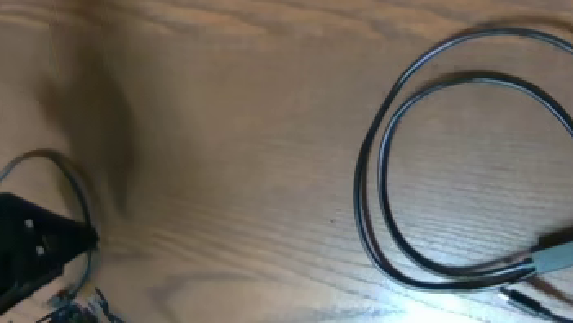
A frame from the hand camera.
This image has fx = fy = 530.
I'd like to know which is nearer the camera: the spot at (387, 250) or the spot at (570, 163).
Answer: The spot at (570, 163).
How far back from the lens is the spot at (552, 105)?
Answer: 11.7 inches.
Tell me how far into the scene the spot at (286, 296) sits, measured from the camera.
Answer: 15.5 inches.
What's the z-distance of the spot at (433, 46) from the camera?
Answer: 13.1 inches.
